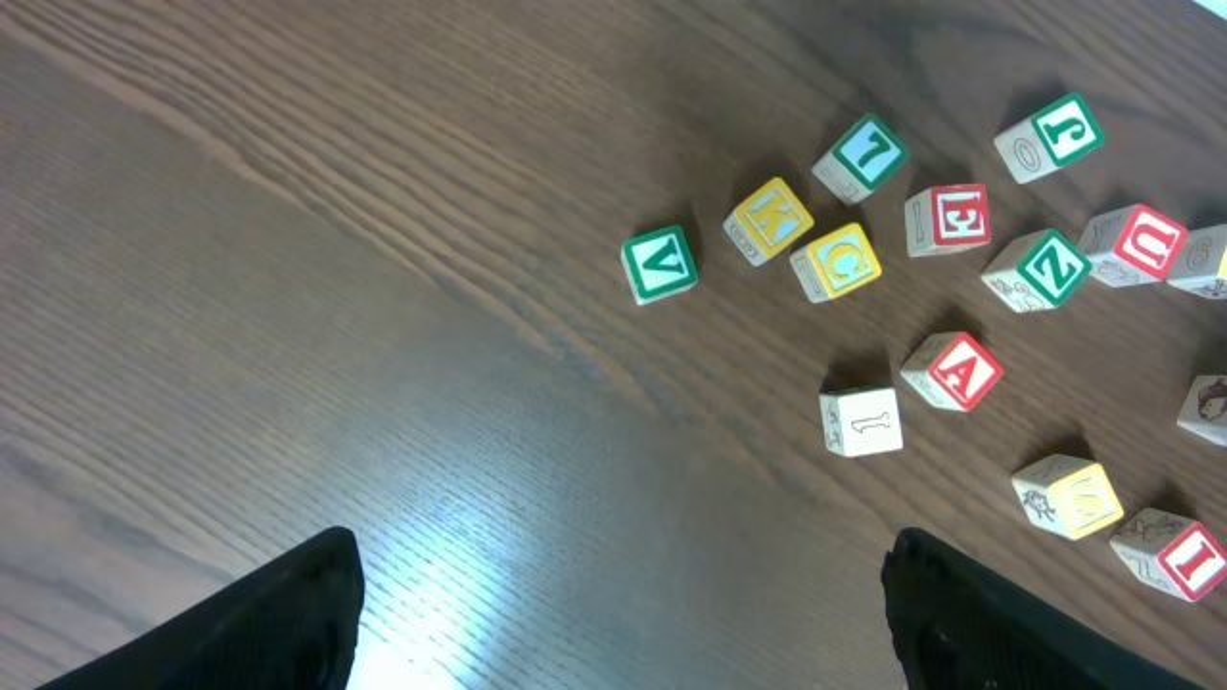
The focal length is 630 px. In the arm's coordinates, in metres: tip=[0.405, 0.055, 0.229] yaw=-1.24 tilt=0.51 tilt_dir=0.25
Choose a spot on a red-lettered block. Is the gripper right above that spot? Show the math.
Red-lettered block: at (951, 372)
Where the gripper would land: (595, 432)
Error right in the image ≈ 0.175 m
Error up in the image ≈ 0.033 m
Image right, in the arm's axes = (cos(yaw), sin(yaw)) = (cos(-1.24), sin(-1.24)) = (0.325, -0.946)
Image up, in the arm's axes = (-sin(yaw), cos(yaw)) = (0.946, 0.325)
Move = error right * image right + error up * image up = 0.175 * (0.325, -0.946) + 0.033 * (0.946, 0.325) = (0.088, -0.155) m
Goal = tip + move = (0.405, 0.055) + (0.088, -0.155) = (0.493, -0.100) m
Length of the move = sqrt(0.088^2 + (-0.155)^2) = 0.178 m
Lined up (within 0.02 m)? 0.178 >= 0.02, so no
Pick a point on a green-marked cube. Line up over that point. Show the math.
Green-marked cube: at (658, 261)
Where the gripper would land: (595, 432)
Error right in the image ≈ 0.029 m
Error up in the image ≈ 0.085 m
Image right, in the arm's axes = (cos(yaw), sin(yaw)) = (cos(-1.24), sin(-1.24)) = (0.325, -0.946)
Image up, in the arm's axes = (-sin(yaw), cos(yaw)) = (0.946, 0.325)
Move = error right * image right + error up * image up = 0.029 * (0.325, -0.946) + 0.085 * (0.946, 0.325) = (0.090, 0.000) m
Goal = tip + move = (0.405, 0.055) + (0.090, 0.000) = (0.495, 0.055) m
Length of the move = sqrt(0.090^2 + 0.000^2) = 0.090 m
Lined up already (within 0.02 m)? 0.090 >= 0.02, so no
